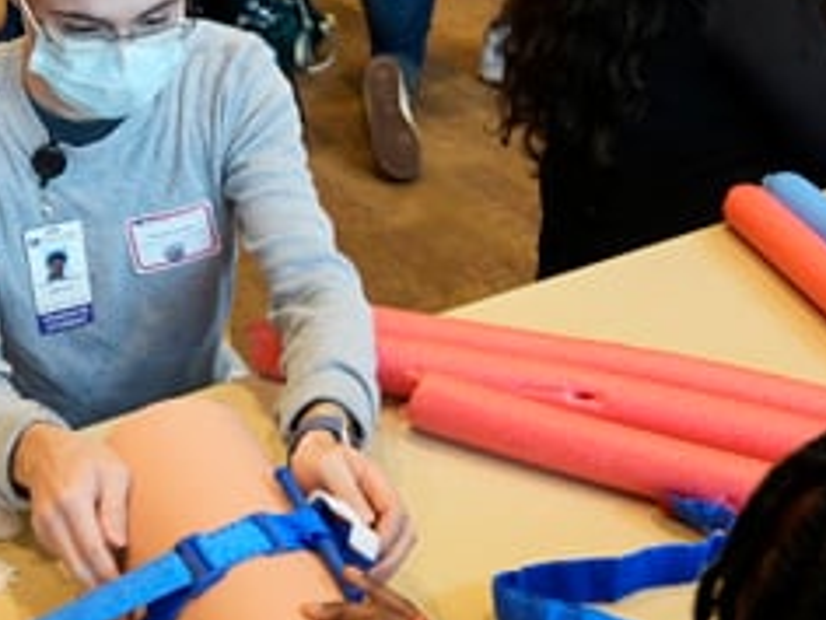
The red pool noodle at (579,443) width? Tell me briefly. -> The width of the red pool noodle at (579,443) is 2.2 inches.
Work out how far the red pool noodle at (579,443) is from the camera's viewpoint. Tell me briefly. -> From the lens, the red pool noodle at (579,443) is about 72.4 inches away.
